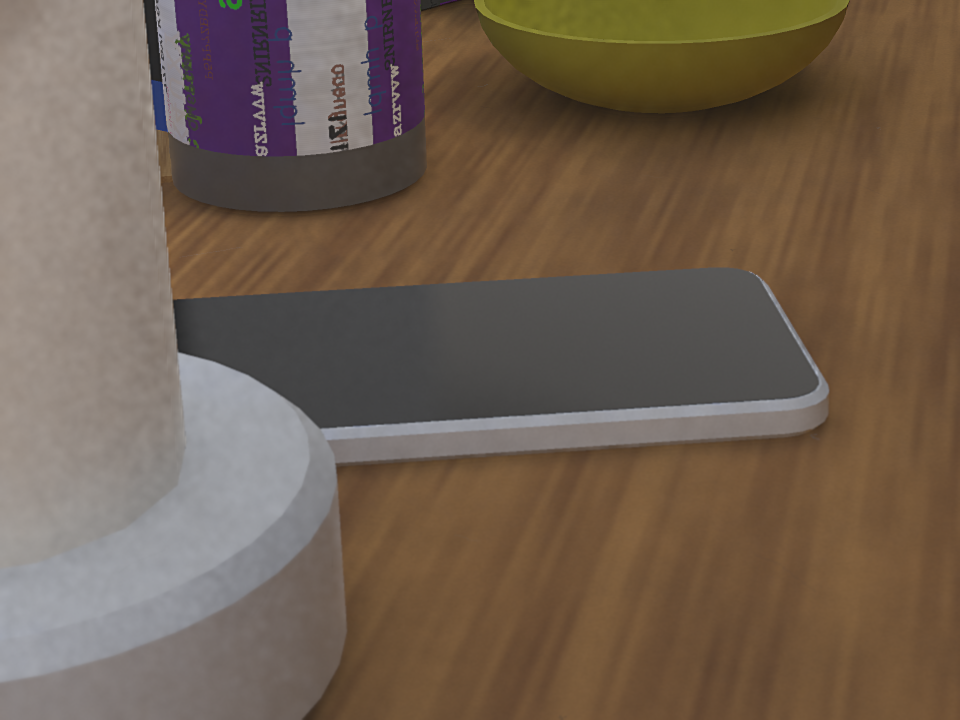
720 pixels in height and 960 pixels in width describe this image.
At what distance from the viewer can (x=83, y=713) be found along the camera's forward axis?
0.268 metres

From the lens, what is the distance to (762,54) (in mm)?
562

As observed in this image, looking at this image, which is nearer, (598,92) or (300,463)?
(300,463)

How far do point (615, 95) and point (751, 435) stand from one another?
20.6 centimetres

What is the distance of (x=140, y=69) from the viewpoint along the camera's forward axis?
0.283m

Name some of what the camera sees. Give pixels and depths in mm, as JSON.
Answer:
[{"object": "phone", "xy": [522, 362], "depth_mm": 409}]

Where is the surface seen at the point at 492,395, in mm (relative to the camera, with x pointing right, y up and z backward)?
(2, -7, -394)

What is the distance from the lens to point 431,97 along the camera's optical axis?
2.024ft

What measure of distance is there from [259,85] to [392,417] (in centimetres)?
14.8

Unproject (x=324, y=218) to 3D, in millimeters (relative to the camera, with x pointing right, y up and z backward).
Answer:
(-40, 37, -518)

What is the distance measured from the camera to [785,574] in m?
0.343

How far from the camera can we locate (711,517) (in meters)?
0.363

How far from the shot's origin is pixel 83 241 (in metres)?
0.273

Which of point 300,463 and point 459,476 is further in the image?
point 459,476

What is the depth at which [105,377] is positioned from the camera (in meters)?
0.282

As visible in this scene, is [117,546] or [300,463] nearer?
[117,546]

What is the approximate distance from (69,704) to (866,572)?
143 millimetres

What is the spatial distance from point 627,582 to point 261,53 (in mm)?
212
